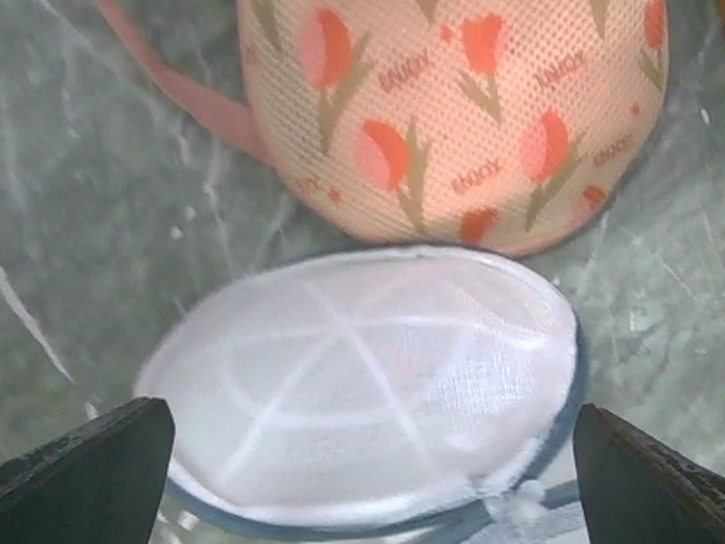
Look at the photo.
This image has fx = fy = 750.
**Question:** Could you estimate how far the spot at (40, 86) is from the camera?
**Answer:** Around 12.8 inches

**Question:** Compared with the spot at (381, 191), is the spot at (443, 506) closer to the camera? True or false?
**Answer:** True

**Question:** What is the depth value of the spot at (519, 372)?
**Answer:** Around 9.3 inches

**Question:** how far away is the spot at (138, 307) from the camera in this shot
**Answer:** Around 12.6 inches

